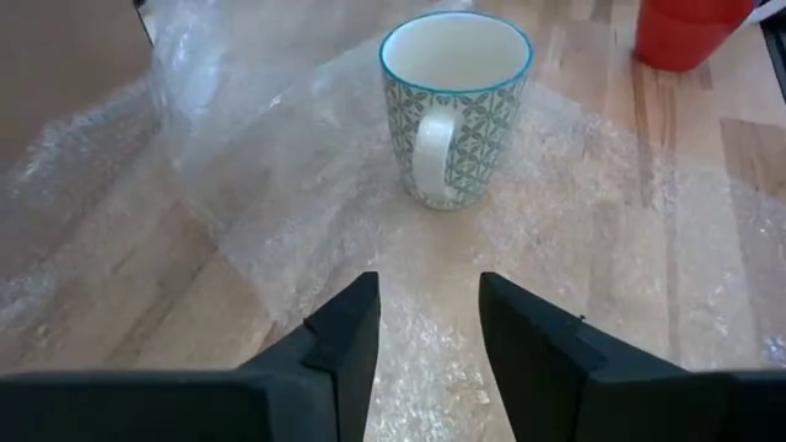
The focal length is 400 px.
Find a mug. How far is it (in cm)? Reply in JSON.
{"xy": [457, 54], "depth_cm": 25.6}
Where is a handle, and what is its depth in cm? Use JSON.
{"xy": [437, 123], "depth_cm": 22.0}
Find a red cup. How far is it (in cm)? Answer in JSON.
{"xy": [685, 26], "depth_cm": 33.1}
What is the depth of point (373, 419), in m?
0.209
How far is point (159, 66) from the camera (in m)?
0.357
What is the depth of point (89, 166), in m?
0.311
